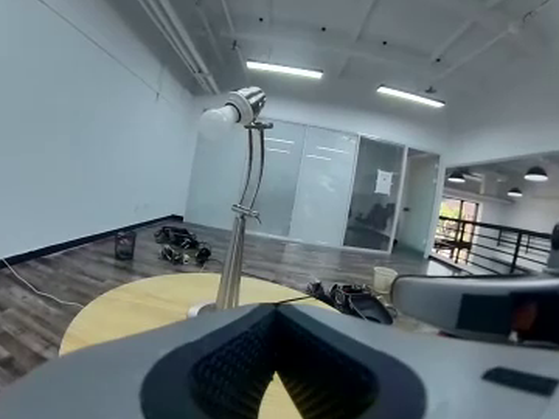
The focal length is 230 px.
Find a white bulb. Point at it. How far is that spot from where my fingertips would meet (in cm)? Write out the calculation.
Where the fingertips would meet: at (287, 293), depth ≈ 11.0 cm
White bulb: at (215, 123), depth ≈ 35.0 cm
Forward = object depth − fingertip depth = 35.0 − 11.0 = 24.0 cm
Right of the fingertips ≈ -9.6 cm
Down from the fingertips ≈ -15.1 cm
Distance = √(forward² + right² + down²) = √(24.0² + (-9.6)² + (-15.1)²) = 29.9 cm
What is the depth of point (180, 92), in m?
4.149
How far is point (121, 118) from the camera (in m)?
2.681
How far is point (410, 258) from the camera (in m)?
4.467
